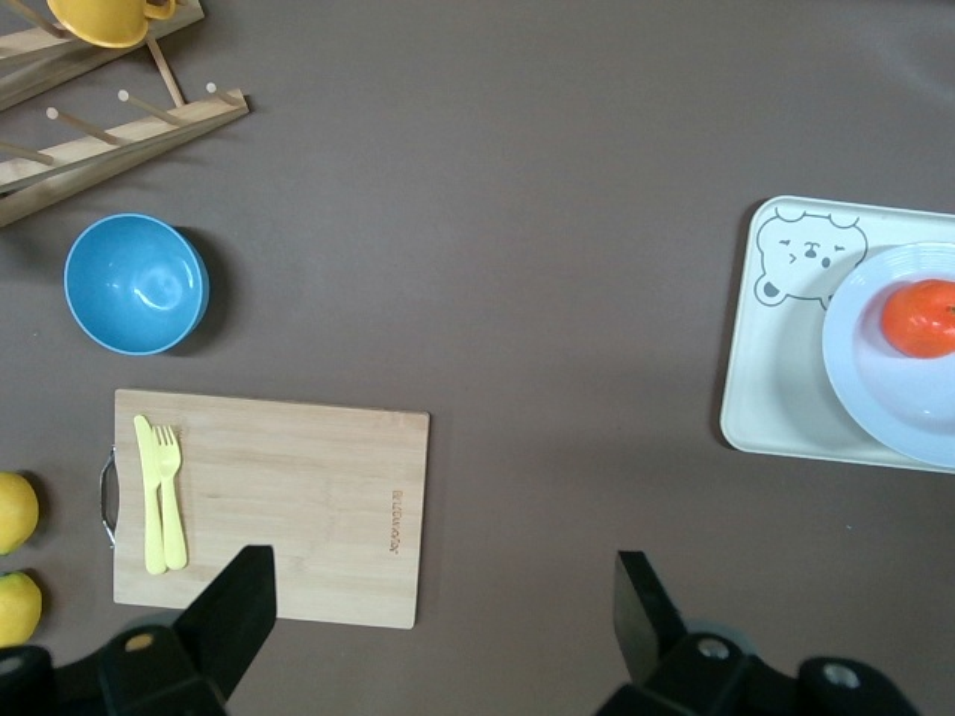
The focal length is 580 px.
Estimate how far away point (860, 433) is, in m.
0.609
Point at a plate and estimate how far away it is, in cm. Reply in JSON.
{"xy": [900, 396], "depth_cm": 60.5}
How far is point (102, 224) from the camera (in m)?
0.543
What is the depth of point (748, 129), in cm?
58.3
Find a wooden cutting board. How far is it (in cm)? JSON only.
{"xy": [320, 484], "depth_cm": 60.9}
